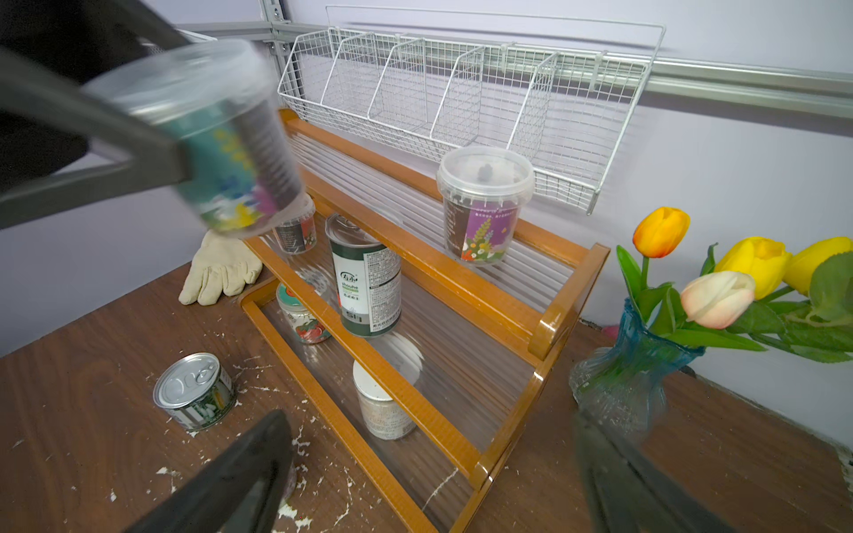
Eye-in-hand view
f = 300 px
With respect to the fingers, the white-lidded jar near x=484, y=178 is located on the right.
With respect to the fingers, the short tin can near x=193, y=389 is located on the left.
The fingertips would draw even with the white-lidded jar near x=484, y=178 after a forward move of 5.5 inches.
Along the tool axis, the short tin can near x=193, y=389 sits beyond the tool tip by 8.4 inches.
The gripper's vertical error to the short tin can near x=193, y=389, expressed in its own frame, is 9.1 inches down.
